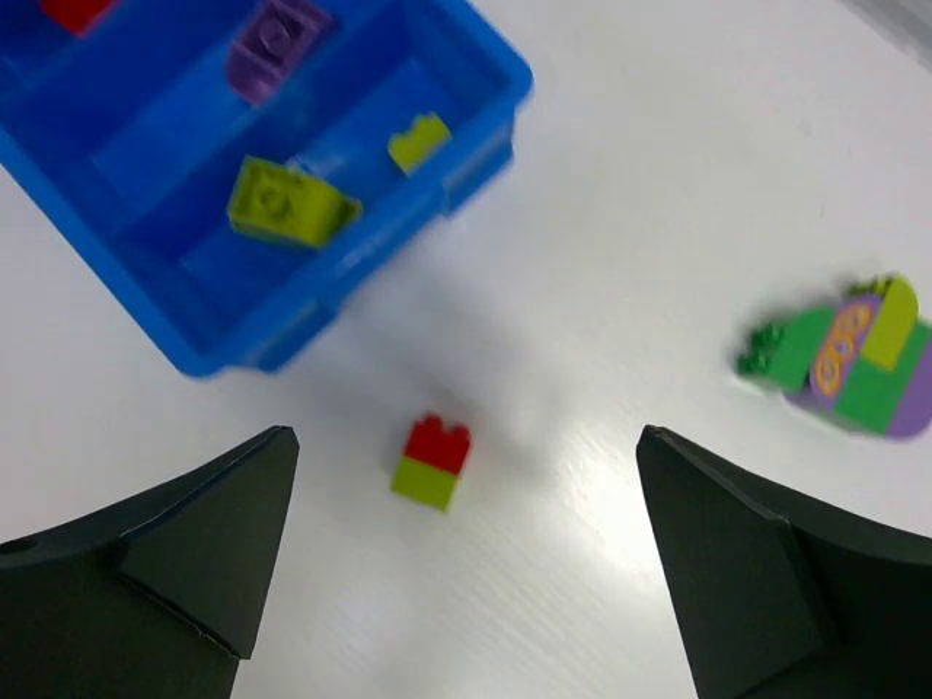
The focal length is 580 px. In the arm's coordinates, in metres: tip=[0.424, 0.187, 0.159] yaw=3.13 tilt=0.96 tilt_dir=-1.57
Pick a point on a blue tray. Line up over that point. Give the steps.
Blue tray: at (127, 134)
Spot straight below the gripper: (473, 428)
Gap right in the picture ≈ -0.199 m
Gap up in the picture ≈ 0.169 m
Picture right, in the arm's axes = (cos(yaw), sin(yaw)) = (cos(3.13), sin(3.13)) = (-1.000, 0.012)
Picture up, in the arm's axes = (-sin(yaw), cos(yaw)) = (-0.012, -1.000)
Move = gap right × picture right + gap up × picture up = -0.199 × (-1.000, 0.012) + 0.169 × (-0.012, -1.000) = (0.197, -0.171) m
Goal = tip + move = (0.424, 0.187) + (0.197, -0.171) = (0.621, 0.016) m
Distance to move = √(0.197² + (-0.171)²) = 0.261 m
Lined up before moving (within 0.02 m)? 0.261 ≥ 0.02, so no
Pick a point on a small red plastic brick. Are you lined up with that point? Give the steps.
Small red plastic brick: at (441, 447)
Spot straight below the gripper: (473, 428)
Gap right in the picture ≈ -0.015 m
Gap up in the picture ≈ -0.009 m
Picture right, in the arm's axes = (cos(yaw), sin(yaw)) = (cos(3.13), sin(3.13)) = (-1.000, 0.012)
Picture up, in the arm's axes = (-sin(yaw), cos(yaw)) = (-0.012, -1.000)
Move = gap right × picture right + gap up × picture up = -0.015 × (-1.000, 0.012) + (-0.009) × (-0.012, -1.000) = (0.015, 0.009) m
Goal = tip + move = (0.424, 0.187) + (0.015, 0.009) = (0.439, 0.196) m
Distance to move = √(0.015² + 0.009²) = 0.017 m
Lined up (within 0.02 m)? 0.017 < 0.02, so yes
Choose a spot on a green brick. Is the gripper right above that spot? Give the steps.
Green brick: at (425, 484)
Spot straight below the gripper: (473, 428)
Gap right in the picture ≈ -0.023 m
Gap up in the picture ≈ -0.027 m
Picture right, in the arm's axes = (cos(yaw), sin(yaw)) = (cos(3.13), sin(3.13)) = (-1.000, 0.012)
Picture up, in the arm's axes = (-sin(yaw), cos(yaw)) = (-0.012, -1.000)
Move = gap right × picture right + gap up × picture up = -0.023 × (-1.000, 0.012) + (-0.027) × (-0.012, -1.000) = (0.023, 0.027) m
Goal = tip + move = (0.424, 0.187) + (0.023, 0.027) = (0.447, 0.214) m
Distance to move = √(0.023² + 0.027²) = 0.035 m
Lined up (within 0.02 m)? 0.035 ≥ 0.02, so no
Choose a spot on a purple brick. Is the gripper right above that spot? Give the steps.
Purple brick: at (286, 29)
Spot straight below the gripper: (473, 428)
Gap right in the picture ≈ -0.094 m
Gap up in the picture ≈ 0.202 m
Picture right, in the arm's axes = (cos(yaw), sin(yaw)) = (cos(3.13), sin(3.13)) = (-1.000, 0.012)
Picture up, in the arm's axes = (-sin(yaw), cos(yaw)) = (-0.012, -1.000)
Move = gap right × picture right + gap up × picture up = -0.094 × (-1.000, 0.012) + 0.202 × (-0.012, -1.000) = (0.092, -0.203) m
Goal = tip + move = (0.424, 0.187) + (0.092, -0.203) = (0.516, -0.016) m
Distance to move = √(0.092² + (-0.203)²) = 0.223 m
Lined up (within 0.02 m)? 0.223 ≥ 0.02, so no
